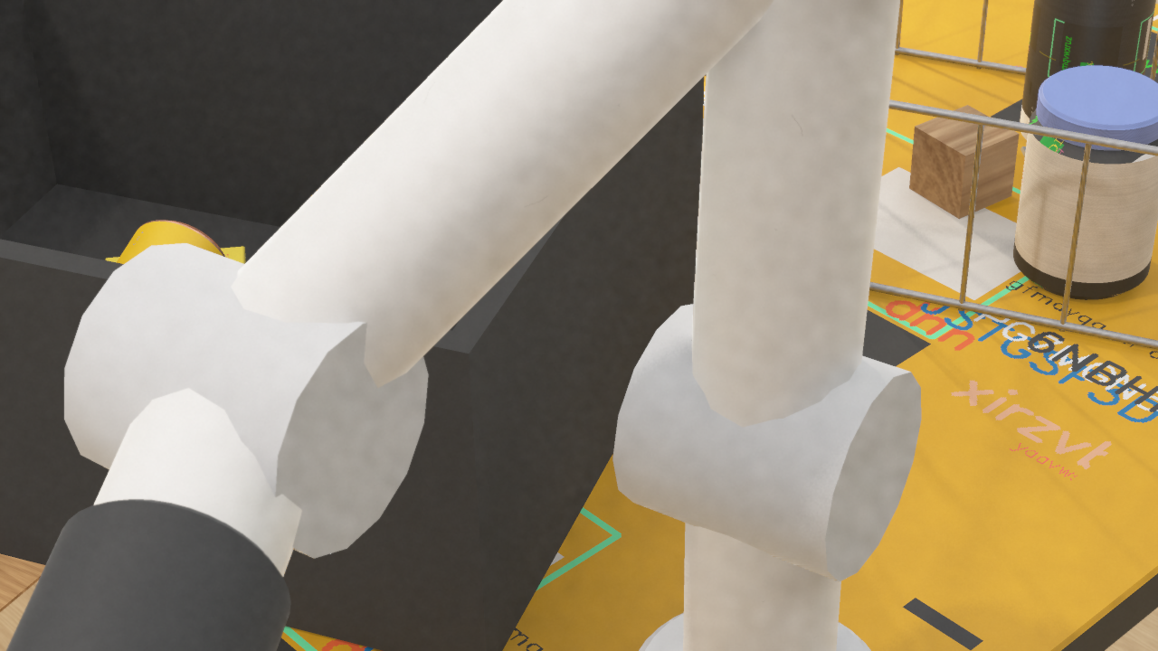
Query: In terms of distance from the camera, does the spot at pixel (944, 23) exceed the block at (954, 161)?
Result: Yep.
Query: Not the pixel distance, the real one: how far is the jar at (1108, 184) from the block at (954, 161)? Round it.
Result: 12 cm.
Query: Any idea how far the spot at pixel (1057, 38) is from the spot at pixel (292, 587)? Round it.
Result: 57 cm.
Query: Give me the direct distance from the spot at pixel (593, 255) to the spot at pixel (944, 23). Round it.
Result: 54 cm.
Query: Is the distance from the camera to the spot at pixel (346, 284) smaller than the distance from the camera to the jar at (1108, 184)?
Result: Yep.
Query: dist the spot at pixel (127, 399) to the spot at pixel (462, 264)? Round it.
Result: 11 cm.
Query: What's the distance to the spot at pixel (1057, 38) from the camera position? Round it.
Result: 120 cm.
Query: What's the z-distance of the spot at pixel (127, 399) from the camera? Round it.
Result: 65 cm.
